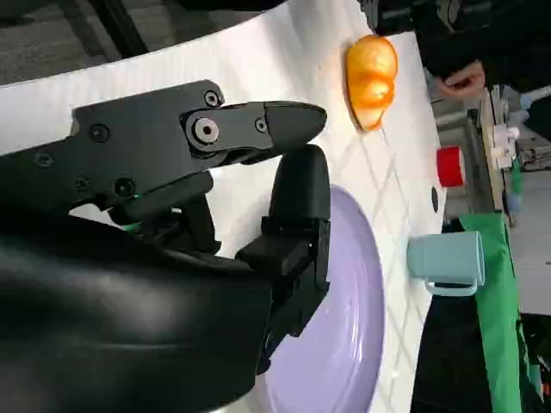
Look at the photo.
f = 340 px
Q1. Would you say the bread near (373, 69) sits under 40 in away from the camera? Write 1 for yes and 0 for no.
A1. 1

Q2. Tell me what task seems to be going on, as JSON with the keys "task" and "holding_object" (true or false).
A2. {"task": "tabletop manipulation, possibly moving items such as food and dishes", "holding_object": false}

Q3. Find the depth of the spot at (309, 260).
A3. 4.1 in

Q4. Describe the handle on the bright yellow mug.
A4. The mug is actually a pale blue-green, and it has a single looped handle on its side.

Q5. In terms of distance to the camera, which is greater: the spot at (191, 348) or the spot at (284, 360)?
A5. The spot at (284, 360)

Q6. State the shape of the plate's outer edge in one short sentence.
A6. The plate has a smooth, rounded edge.

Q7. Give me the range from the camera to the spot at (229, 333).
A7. 2.7 in

